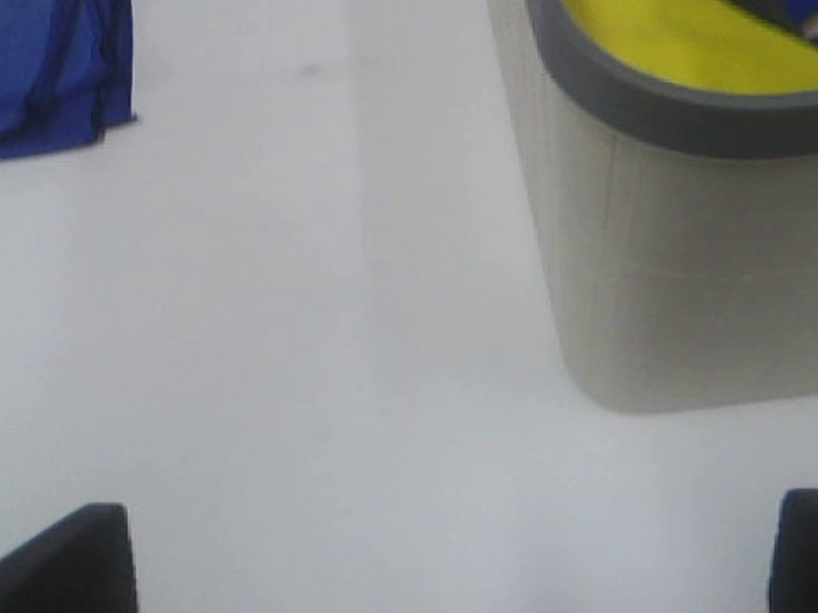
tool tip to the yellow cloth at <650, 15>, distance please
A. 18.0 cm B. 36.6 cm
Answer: B
